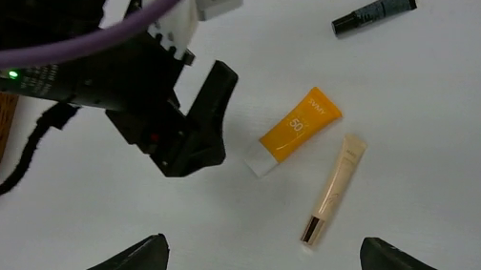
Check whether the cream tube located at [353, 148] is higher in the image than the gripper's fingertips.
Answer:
Yes.
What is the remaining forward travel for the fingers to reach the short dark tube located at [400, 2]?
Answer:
Roughly 35.5 cm ahead of the tips.
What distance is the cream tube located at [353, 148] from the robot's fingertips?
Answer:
Roughly 27.4 cm.
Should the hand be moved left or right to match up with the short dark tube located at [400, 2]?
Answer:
The short dark tube located at [400, 2]? right.
